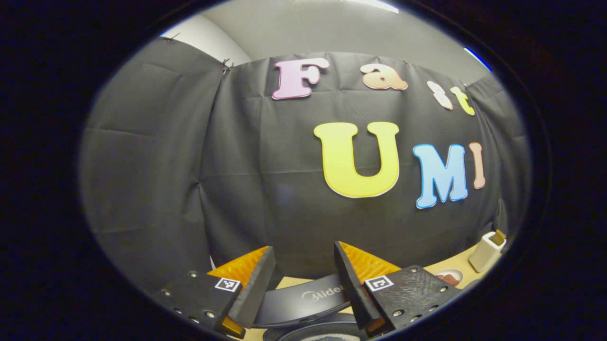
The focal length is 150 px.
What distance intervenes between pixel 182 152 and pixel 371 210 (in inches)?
32.30

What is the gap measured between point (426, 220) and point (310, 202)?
0.536 meters

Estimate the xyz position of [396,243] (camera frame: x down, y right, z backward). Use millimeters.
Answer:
(343, 396, -487)

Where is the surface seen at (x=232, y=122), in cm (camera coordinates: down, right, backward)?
(-26.2, -33.2, -61.9)

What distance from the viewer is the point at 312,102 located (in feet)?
1.960

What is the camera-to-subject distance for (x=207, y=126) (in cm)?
62.4

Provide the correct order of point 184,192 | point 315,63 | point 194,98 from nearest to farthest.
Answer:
point 184,192
point 194,98
point 315,63

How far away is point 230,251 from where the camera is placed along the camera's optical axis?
54.5 centimetres

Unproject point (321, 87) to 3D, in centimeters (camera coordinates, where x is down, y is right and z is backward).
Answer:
(-45.4, 8.6, -60.6)

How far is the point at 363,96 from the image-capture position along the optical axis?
22.61 inches

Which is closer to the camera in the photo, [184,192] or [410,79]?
[184,192]

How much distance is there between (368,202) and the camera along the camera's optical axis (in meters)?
0.518

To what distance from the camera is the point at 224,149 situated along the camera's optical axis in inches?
23.40

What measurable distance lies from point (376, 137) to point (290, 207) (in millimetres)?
452

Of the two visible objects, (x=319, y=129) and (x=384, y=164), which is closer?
(x=384, y=164)

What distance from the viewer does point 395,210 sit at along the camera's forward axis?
0.504m

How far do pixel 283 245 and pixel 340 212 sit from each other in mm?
271

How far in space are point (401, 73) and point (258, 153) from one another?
0.944 meters

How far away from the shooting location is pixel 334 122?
56.2 centimetres

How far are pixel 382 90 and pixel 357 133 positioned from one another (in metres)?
0.332

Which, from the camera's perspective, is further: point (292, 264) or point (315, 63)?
point (315, 63)

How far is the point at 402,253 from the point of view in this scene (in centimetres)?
47.5

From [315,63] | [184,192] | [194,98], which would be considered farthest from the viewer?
[315,63]
